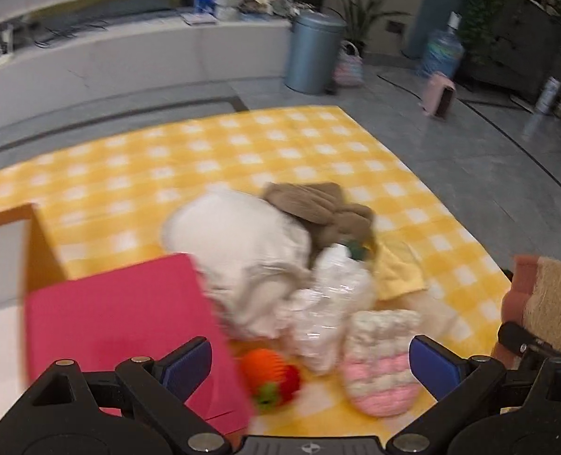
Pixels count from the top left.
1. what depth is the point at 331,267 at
1.0 feet
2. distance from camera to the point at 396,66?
7.4 feet
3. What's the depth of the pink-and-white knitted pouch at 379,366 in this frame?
0.8 feet
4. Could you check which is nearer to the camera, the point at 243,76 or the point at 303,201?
the point at 303,201
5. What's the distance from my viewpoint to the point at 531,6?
5.9 feet
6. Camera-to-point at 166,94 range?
4.9 feet
